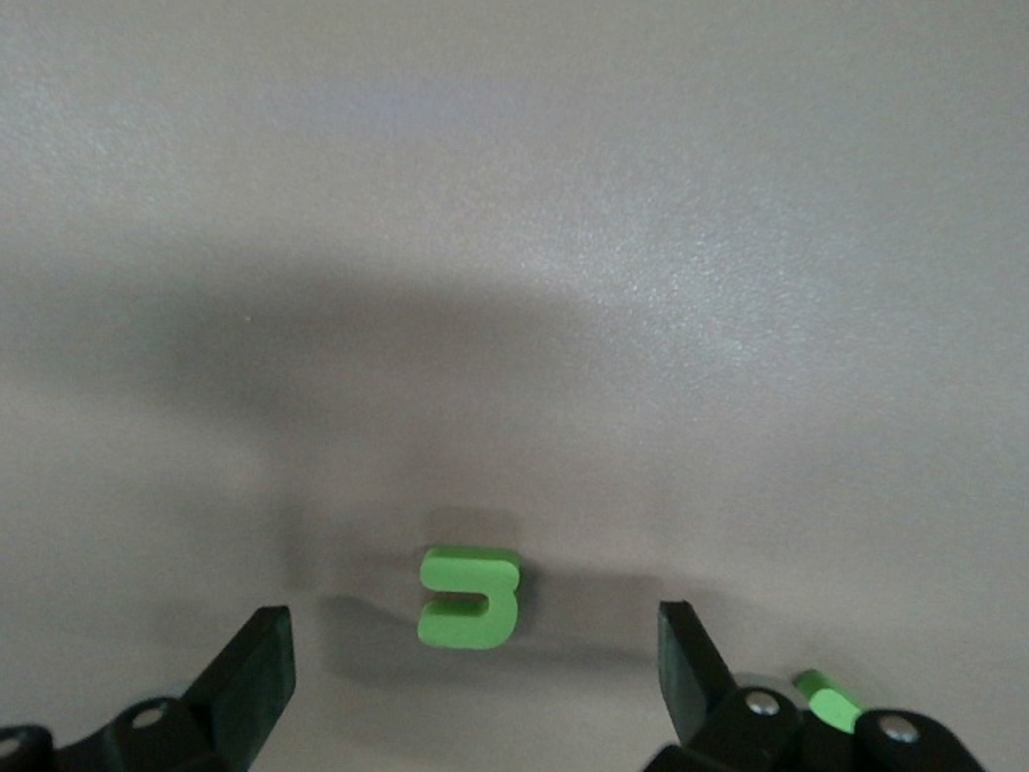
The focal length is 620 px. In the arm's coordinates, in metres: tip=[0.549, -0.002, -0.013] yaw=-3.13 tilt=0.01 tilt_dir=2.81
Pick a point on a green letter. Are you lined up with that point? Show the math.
Green letter: at (500, 608)
Where the gripper would land: (476, 615)
Error right in the image: about 0.007 m
Error up in the image: about 0.007 m
Image right, in the arm's axes = (cos(yaw), sin(yaw)) = (cos(-3.13), sin(-3.13)) = (-1.000, -0.012)
Image up, in the arm's axes = (-sin(yaw), cos(yaw)) = (0.012, -1.000)
Move = error right * image right + error up * image up = 0.007 * (-1.000, -0.012) + 0.007 * (0.012, -1.000) = (-0.007, -0.007) m
Target = tip + move = (0.549, -0.002) + (-0.007, -0.007) = (0.542, -0.009) m
Length of the move = sqrt((-0.007)^2 + (-0.007)^2) = 0.010 m
Lined up (within 0.02 m)? 0.010 < 0.02, so yes
